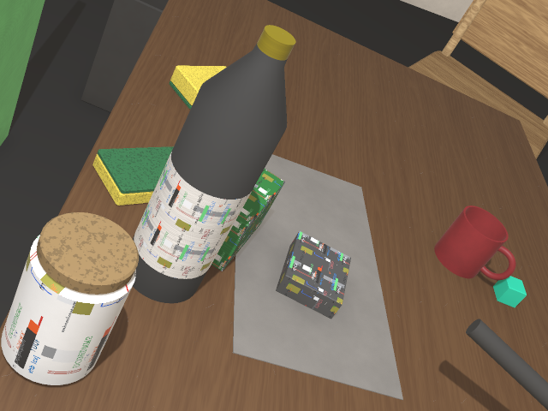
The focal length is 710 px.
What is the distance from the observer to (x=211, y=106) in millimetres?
632

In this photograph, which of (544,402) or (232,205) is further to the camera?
(544,402)

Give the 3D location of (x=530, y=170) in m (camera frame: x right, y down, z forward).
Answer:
(0.526, -0.071, 1.467)

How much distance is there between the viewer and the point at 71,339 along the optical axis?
588 millimetres

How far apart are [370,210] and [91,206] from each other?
0.44 m

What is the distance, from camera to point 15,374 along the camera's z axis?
0.62 metres

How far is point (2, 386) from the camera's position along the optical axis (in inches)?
24.05

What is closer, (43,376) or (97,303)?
(97,303)

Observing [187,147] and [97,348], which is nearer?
[97,348]

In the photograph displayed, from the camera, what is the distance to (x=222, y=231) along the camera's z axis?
71.5cm

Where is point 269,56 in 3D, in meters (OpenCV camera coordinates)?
(-0.004, -0.128, 0.616)

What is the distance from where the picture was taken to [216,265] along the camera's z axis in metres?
0.83

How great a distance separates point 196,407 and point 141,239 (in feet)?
0.58

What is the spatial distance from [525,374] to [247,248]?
1.148ft

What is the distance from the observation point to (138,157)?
886 mm

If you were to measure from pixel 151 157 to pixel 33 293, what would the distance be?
354 millimetres

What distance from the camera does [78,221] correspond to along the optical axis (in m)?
0.60
